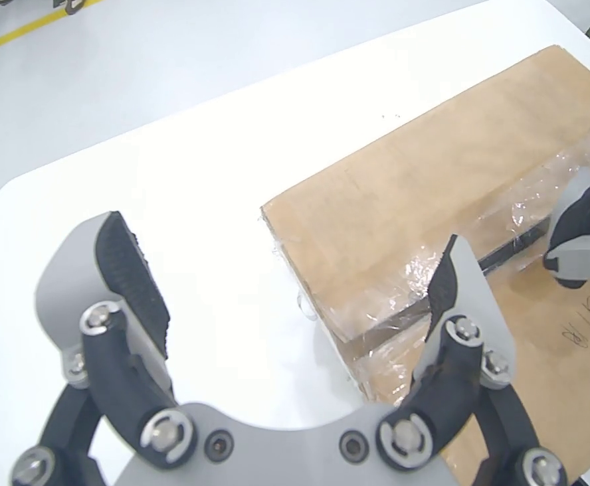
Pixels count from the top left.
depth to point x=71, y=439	7.1 cm
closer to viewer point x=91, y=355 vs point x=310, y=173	Point x=91, y=355
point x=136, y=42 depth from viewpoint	146.9 cm
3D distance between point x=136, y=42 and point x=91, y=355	188.3 cm
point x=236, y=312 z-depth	38.6 cm
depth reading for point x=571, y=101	23.0 cm
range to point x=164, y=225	43.2 cm
